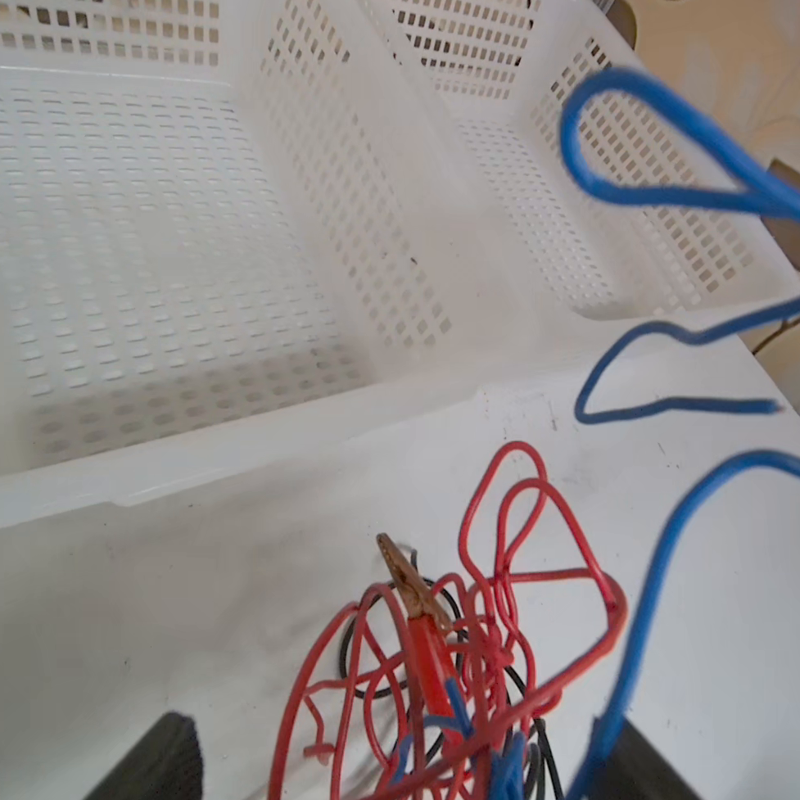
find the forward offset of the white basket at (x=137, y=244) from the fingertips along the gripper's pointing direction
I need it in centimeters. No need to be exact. Roughly 27 centimeters ahead of the tips.
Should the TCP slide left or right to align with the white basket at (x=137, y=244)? Easy: left.
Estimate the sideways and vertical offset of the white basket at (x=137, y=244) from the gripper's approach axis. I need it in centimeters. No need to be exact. It's 15 centimeters to the left and 4 centimeters up in the gripper's frame.
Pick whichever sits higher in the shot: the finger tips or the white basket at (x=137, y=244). In the shot, the white basket at (x=137, y=244) appears higher than the finger tips.
